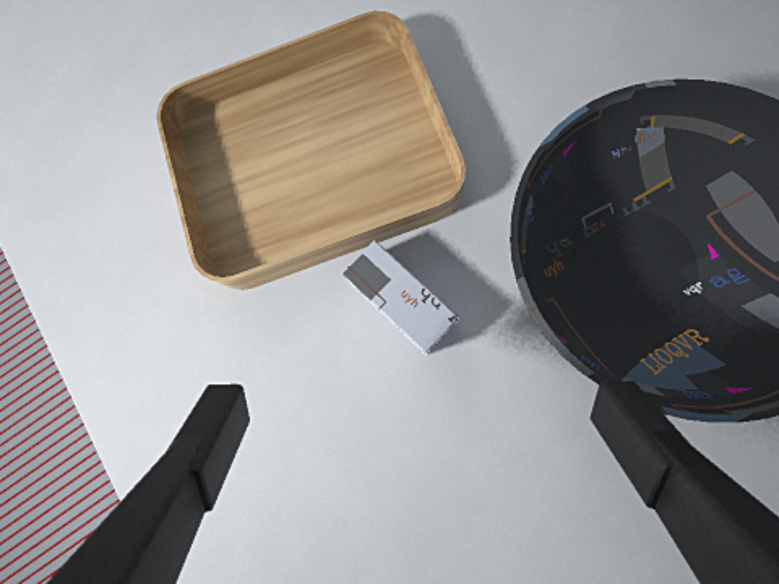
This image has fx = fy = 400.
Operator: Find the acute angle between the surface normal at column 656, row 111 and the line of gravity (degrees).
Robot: approx. 61 degrees
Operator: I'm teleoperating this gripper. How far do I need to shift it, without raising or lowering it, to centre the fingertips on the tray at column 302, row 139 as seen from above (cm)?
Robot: approx. 13 cm
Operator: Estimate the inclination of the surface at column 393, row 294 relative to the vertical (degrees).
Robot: approx. 90 degrees
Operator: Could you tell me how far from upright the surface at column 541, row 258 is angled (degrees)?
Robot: approx. 48 degrees
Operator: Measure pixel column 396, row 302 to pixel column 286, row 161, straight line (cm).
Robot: approx. 10 cm
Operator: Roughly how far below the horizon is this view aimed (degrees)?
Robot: approx. 78 degrees
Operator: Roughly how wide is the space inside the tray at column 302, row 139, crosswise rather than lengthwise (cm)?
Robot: approx. 11 cm
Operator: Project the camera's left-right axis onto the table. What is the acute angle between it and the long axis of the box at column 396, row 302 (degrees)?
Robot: approx. 44 degrees
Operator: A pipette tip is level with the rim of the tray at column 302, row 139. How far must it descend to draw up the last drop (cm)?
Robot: approx. 2 cm
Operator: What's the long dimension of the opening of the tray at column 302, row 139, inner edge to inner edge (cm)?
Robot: approx. 13 cm
